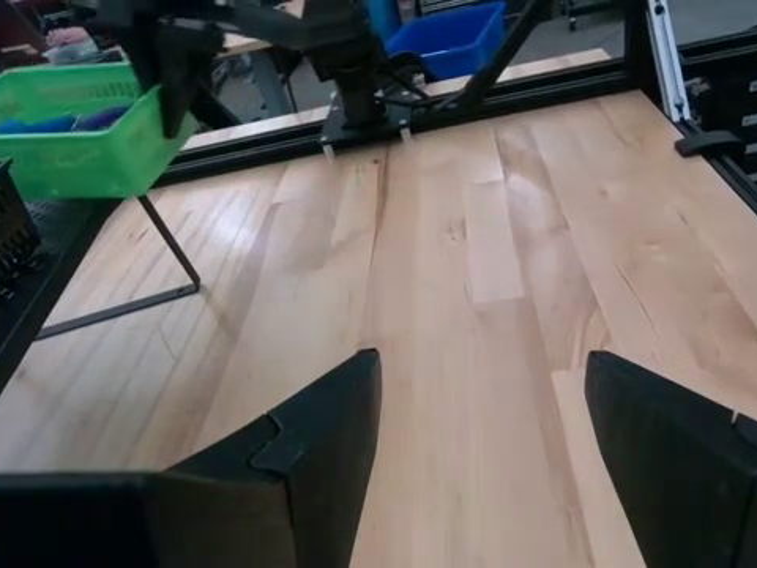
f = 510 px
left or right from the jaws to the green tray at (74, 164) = left
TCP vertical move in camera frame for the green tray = up
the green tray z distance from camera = 336 millimeters
